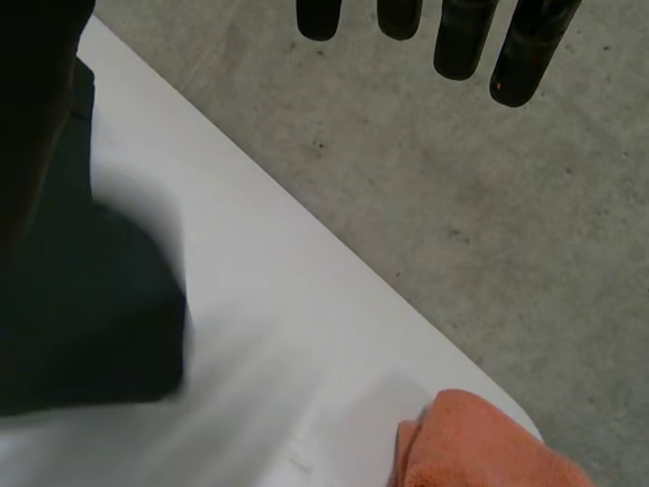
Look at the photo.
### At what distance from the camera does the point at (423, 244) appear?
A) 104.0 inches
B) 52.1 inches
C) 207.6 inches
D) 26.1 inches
D

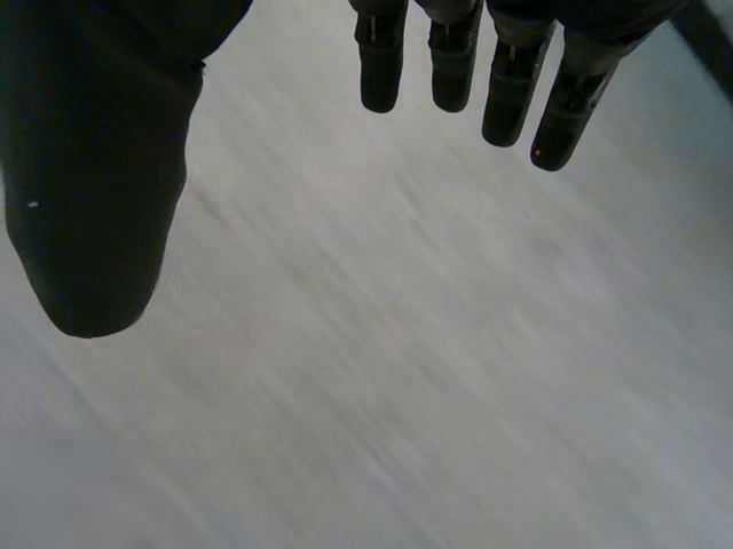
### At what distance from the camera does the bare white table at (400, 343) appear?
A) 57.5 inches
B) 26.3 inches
B

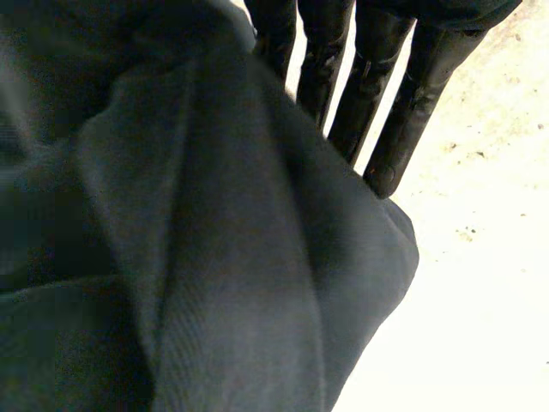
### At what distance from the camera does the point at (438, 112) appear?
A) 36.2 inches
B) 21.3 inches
B

